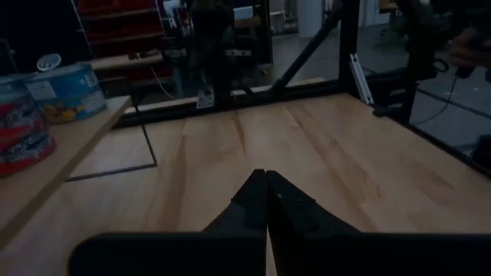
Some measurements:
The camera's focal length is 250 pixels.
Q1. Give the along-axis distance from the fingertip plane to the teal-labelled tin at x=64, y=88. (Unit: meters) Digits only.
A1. 0.229

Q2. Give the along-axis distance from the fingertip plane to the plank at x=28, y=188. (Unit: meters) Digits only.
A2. 0.082

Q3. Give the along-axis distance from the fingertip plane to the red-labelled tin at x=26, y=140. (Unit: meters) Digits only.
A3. 0.122

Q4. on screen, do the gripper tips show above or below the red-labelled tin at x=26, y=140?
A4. below

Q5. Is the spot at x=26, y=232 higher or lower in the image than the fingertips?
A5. lower

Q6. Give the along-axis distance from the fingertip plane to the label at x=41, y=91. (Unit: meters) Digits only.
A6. 0.220

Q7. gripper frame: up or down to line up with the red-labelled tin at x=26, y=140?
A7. down

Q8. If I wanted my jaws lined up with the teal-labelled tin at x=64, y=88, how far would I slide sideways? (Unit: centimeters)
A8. left: 25.1

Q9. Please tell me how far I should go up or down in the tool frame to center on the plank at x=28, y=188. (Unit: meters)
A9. down: 0.052

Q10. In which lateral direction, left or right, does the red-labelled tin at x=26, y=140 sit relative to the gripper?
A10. left

